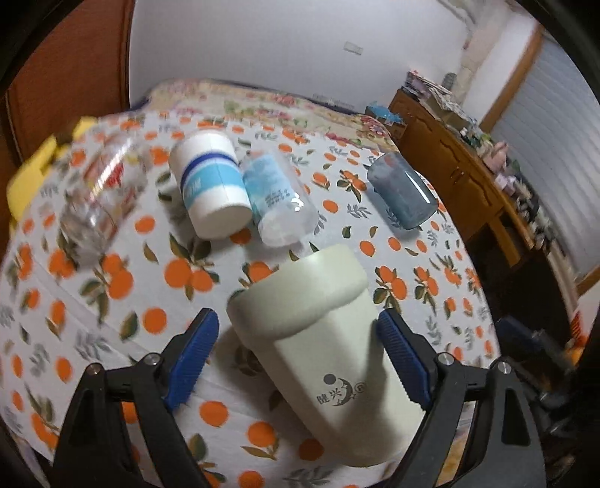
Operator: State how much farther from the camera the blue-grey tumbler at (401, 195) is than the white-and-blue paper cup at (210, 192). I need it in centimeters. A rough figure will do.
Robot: roughly 11 cm
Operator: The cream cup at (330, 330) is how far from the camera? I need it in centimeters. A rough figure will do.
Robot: roughly 10 cm
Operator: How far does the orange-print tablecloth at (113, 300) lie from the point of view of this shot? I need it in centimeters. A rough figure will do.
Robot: roughly 14 cm
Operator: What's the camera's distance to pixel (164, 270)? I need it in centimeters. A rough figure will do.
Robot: roughly 17 cm
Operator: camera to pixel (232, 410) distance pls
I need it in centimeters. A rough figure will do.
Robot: roughly 13 cm
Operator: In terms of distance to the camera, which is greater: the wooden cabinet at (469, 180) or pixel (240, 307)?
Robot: the wooden cabinet at (469, 180)
